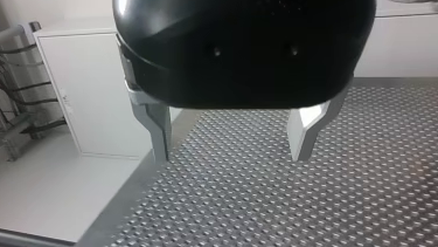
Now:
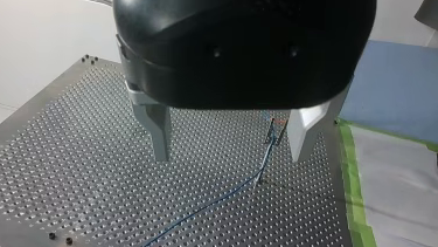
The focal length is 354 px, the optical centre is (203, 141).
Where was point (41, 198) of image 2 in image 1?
out of view
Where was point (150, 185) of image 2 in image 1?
[349, 218]
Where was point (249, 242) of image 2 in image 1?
out of view
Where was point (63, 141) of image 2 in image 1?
[212, 175]
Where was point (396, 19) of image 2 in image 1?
out of view
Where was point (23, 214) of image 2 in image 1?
out of view
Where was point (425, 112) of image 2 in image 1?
out of view
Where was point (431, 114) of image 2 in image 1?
out of view
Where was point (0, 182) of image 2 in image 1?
[153, 238]
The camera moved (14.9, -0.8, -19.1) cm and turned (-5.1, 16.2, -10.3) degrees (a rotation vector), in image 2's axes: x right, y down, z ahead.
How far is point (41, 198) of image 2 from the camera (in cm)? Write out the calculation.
In image 1: out of view, so can't triangulate
Depth by eye ≈ 65.5 cm
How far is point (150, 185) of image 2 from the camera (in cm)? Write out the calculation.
In image 1: (349, 218)
Lens distortion: small
Without the rotation = (349, 218) rotated by (5.1, -16.2, 10.3) degrees = (229, 196)
Disparity in x = 229 - 150 = 79 px
Pixels from centre = 229 - 203 = 26 px
Depth = (focal length × move right - pixels from centre × move ahead) / disparity = (354 × 14.9 - 26 × (-19.1)) / 79 = (5274.6 - (-496.6)) / 79 = 5771.2 / 79 = 73.1 cm
